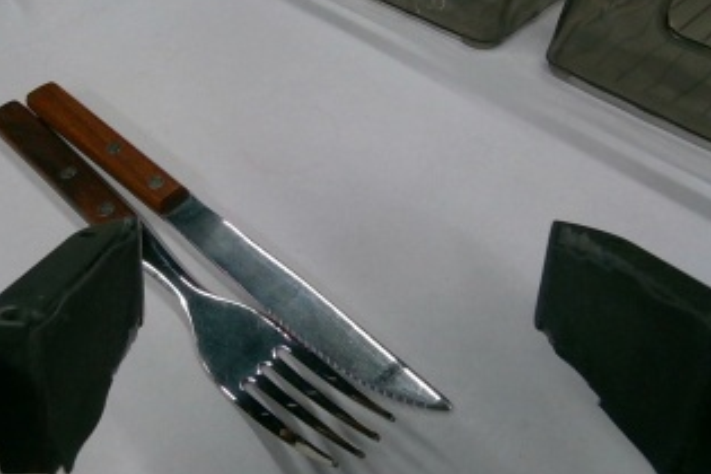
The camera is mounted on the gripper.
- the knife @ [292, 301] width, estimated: 13 millimetres
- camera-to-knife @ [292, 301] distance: 149 millimetres
